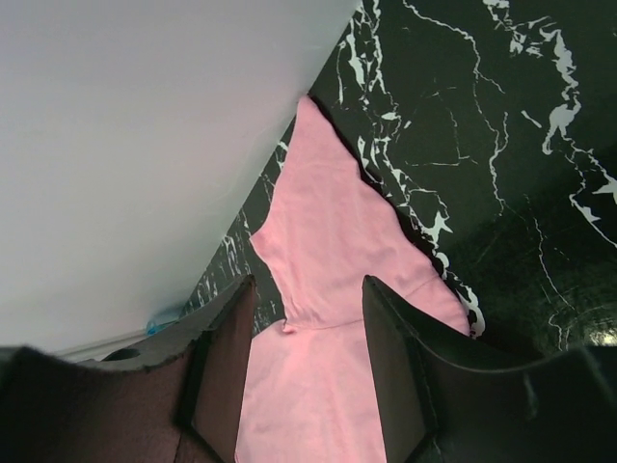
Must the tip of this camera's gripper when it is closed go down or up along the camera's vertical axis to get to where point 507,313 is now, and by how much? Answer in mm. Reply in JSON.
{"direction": "down", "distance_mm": 19}

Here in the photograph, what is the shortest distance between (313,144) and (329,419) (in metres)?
0.25

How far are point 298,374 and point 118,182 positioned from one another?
0.26m

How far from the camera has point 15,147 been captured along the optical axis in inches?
10.02

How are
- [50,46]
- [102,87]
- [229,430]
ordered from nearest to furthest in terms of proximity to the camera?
[229,430]
[50,46]
[102,87]

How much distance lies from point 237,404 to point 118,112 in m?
0.23

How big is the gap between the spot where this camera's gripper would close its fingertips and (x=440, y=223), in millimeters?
103

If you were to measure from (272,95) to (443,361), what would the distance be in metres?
0.27

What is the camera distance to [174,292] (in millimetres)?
722

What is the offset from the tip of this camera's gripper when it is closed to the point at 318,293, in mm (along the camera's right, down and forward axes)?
(7, 32, 189)

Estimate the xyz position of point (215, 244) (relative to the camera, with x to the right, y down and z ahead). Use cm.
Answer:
(-14.4, 1.3, 56.0)

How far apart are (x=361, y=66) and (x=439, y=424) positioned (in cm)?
23.8

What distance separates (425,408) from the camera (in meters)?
0.07

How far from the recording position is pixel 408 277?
23.6cm

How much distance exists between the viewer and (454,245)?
0.686 feet

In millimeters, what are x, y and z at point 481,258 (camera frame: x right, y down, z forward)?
(88, 12, 196)

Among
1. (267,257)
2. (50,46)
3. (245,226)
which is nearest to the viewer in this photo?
(50,46)

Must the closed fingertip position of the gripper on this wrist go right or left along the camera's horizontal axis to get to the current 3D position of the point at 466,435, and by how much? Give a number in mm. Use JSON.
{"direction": "right", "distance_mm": 26}

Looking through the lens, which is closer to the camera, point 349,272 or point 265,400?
point 349,272

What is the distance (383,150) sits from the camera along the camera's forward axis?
0.808 feet

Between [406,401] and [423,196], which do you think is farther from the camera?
[423,196]

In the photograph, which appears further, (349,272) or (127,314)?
(127,314)

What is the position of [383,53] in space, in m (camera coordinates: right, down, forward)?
(0.044, -0.113, 0.233)

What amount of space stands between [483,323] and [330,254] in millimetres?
140

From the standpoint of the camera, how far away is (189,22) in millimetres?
216

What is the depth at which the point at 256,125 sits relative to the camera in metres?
0.33

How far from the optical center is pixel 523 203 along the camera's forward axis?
6.82 inches
